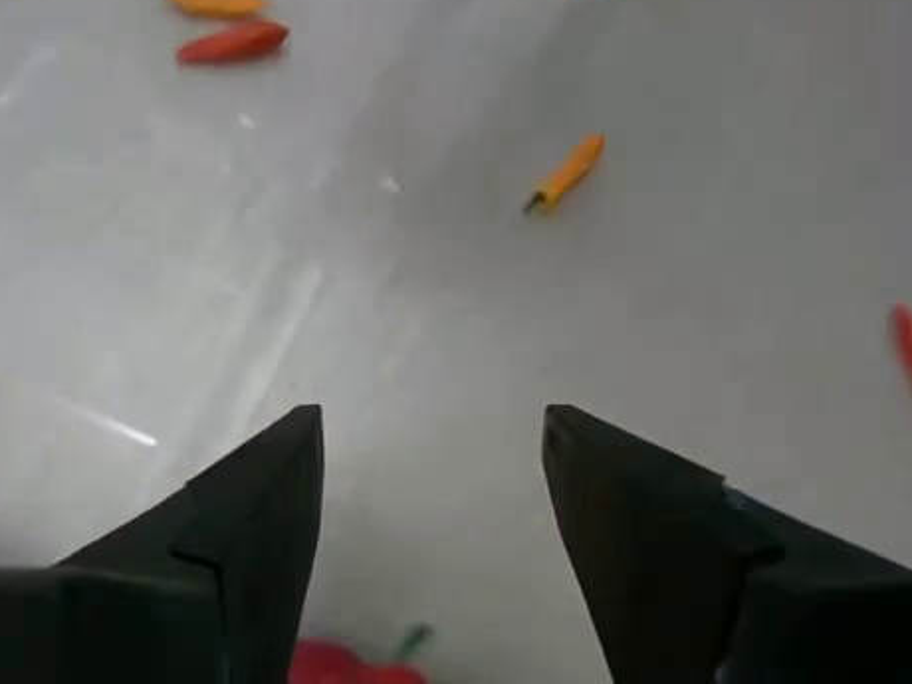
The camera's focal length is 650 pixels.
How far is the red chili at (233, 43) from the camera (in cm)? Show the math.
Physical span ≈ 6.1 cm
Edge pixels: (177, 58), (288, 30)
Span in the image = sqrt((288 - 177)^2 + (58 - 30)^2) = 114 px
Distance = focal length * physical span / span in the image = 650 * 6.1 / 114 = 34.8 cm
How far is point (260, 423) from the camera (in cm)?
29.0
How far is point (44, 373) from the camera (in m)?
0.28
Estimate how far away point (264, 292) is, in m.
0.31
